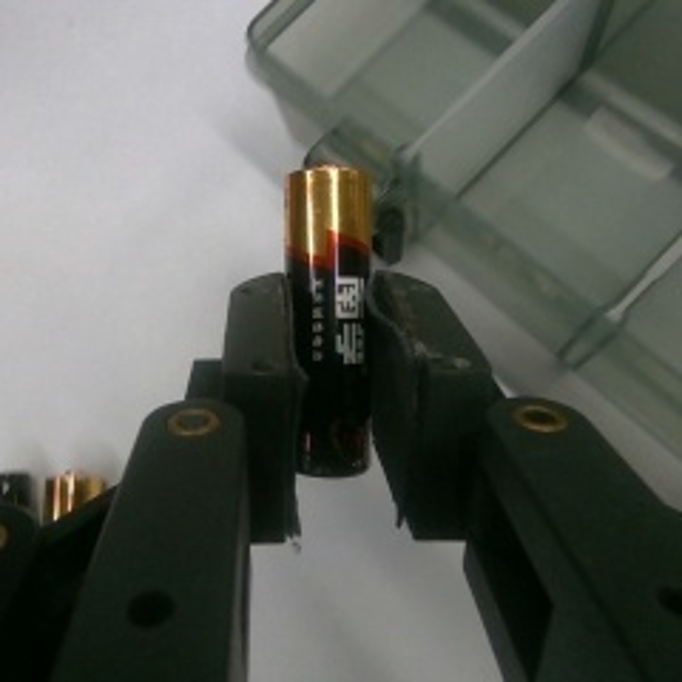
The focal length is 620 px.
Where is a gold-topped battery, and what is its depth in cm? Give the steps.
Pixel: (328, 191)
Edge pixels: (328, 166), (328, 257)
Size in pixels = 257 − 166 = 91 px
Real size ≈ 1.5 cm
Depth = focal length × real size / size in pixels = 620 × 1.5 / 91 = 10.2 cm
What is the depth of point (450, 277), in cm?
15.5
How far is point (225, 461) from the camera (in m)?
0.07
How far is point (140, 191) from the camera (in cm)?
18.1
